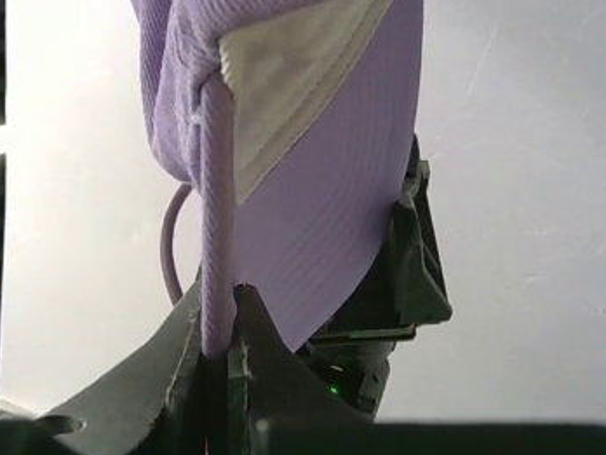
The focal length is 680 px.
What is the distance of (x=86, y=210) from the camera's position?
96.5 cm

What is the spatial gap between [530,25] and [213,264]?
0.69 meters

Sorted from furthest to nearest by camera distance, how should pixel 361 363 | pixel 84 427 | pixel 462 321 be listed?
pixel 462 321, pixel 361 363, pixel 84 427

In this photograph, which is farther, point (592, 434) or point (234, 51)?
point (234, 51)

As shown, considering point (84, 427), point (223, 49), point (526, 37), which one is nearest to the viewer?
point (84, 427)

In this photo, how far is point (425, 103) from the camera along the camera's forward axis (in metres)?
0.77

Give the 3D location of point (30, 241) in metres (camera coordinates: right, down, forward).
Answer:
(-0.418, 0.021, 1.018)

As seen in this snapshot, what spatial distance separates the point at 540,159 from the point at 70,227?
2.117 ft

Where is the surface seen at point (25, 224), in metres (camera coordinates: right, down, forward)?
(-0.424, -0.005, 1.012)

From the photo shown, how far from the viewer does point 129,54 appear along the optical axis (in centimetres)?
85.7

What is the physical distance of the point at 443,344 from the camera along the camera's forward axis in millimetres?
866

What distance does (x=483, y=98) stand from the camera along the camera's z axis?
0.75 m

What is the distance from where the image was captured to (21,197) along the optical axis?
3.275 ft

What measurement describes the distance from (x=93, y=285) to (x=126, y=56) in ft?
1.15

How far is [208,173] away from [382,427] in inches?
2.62

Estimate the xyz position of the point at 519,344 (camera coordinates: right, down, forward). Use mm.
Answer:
(258, 140, 836)

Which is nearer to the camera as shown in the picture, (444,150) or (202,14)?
(202,14)

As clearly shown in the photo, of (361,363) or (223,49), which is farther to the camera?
(361,363)

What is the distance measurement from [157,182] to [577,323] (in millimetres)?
549

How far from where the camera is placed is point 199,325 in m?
0.11

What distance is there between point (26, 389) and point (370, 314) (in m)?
0.99

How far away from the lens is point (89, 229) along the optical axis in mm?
974

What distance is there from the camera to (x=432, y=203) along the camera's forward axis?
808 millimetres
